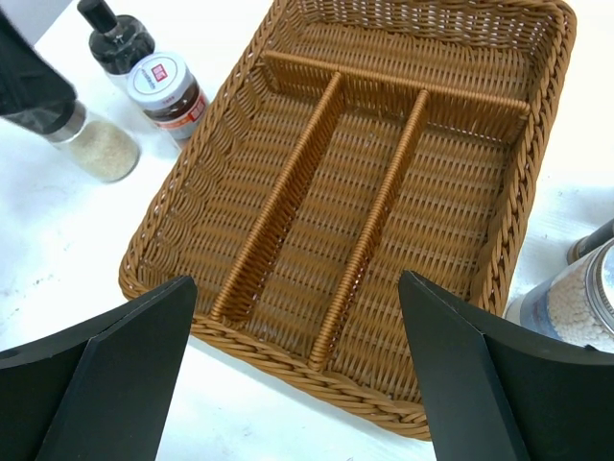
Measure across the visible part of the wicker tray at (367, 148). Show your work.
Real span ≈ 29.7 cm
Edges: (220, 90), (521, 240)
Span in the image = √((521 - 220)² + (240 - 90)²) = 336 px
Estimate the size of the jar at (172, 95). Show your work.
Real span ≈ 7.7 cm
Edges: (139, 62), (199, 121)
Span in the image = √((199 - 139)² + (121 - 62)²) = 84 px
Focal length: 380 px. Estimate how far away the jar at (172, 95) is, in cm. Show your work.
Depth = focal length · real span / span in the image = 380 · 7.7 / 84 = 34.8 cm
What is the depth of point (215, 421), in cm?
31.9
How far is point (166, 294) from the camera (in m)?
0.120
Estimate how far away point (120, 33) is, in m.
0.350
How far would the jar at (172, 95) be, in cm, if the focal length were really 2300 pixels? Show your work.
Depth = focal length · real span / span in the image = 2300 · 7.7 / 84 = 210.8 cm
